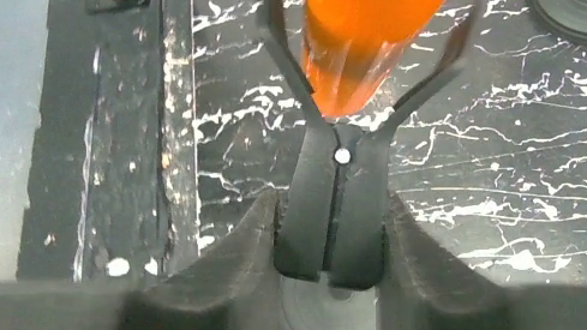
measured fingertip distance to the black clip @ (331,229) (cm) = 2.9
